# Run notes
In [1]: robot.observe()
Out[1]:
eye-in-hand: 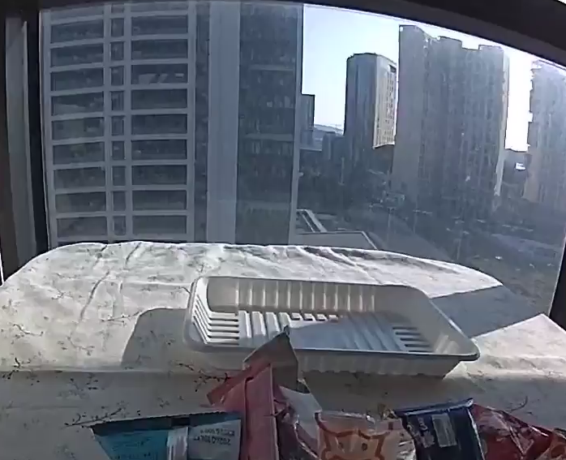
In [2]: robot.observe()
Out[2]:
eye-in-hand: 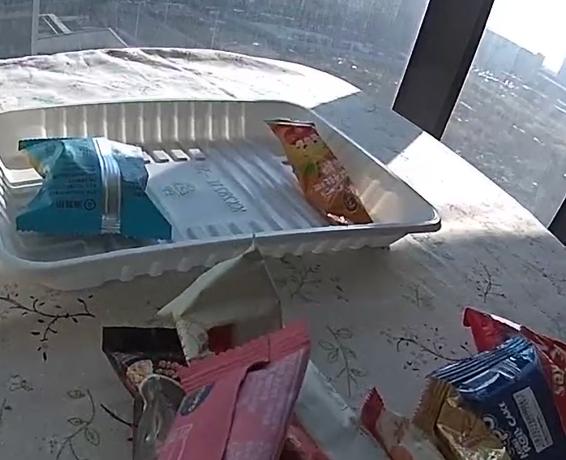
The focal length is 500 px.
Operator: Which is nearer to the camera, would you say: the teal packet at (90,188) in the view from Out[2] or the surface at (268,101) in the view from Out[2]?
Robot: That would be the teal packet at (90,188) in the view from Out[2].
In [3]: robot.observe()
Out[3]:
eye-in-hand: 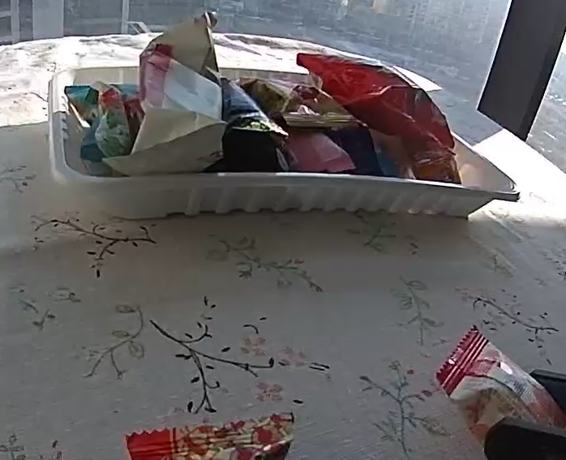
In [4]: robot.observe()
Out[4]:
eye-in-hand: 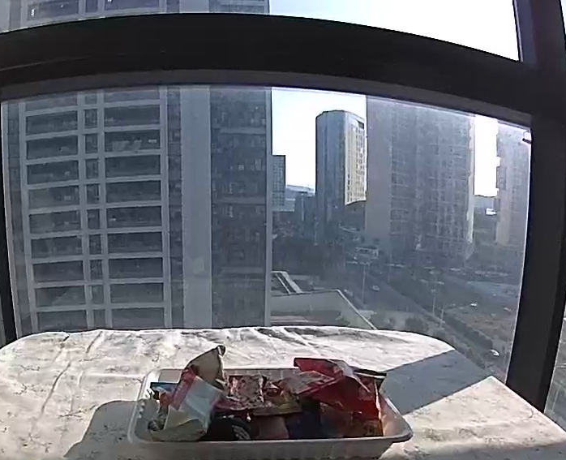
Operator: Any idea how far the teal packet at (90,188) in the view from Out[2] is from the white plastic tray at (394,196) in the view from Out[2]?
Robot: They're about 0.21 metres apart.
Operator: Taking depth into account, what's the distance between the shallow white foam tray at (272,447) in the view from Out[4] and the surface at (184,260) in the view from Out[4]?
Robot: My estimate is 0.54 metres.
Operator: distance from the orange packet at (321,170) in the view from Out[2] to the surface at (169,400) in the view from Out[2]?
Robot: The distance is about 0.24 metres.
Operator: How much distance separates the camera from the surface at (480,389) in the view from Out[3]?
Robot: Estimated at 0.14 metres.
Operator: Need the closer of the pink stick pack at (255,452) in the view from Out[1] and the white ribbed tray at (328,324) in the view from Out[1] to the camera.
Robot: That would be the pink stick pack.
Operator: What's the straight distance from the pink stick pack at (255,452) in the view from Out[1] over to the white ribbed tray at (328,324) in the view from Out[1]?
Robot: Around 0.32 metres.
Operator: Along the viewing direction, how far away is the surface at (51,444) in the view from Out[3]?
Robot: I'd estimate 0.12 metres.
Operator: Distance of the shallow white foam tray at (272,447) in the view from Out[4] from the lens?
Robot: Depth: 0.42 metres.
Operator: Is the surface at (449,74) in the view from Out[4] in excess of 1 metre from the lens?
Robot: nope
